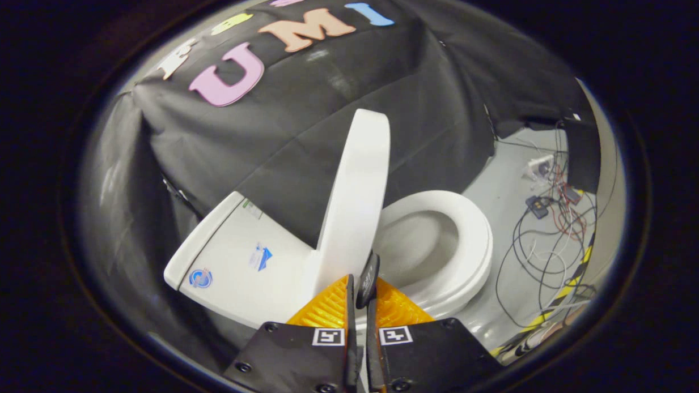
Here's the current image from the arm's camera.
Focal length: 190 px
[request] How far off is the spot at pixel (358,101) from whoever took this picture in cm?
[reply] ~62.9 centimetres
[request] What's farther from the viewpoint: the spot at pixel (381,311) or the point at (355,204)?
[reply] the point at (355,204)
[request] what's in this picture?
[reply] A fisheye view from a gripper shows a white toilet in front of black fabric, with colorful letters on the fabric and cables on the floor.
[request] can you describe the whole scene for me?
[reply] A gripper with orange fingers and black-and-white markers reaches toward a white toilet with blue stickers on it. Black fabric hangs behind it with big colorful letters on it. On the right, loose cables lie on a grey floor near some yellow-and-black striped tape.
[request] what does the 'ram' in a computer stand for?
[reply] random access memory
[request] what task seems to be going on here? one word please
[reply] lifting
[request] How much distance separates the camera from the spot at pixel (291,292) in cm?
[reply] ~36.0 centimetres
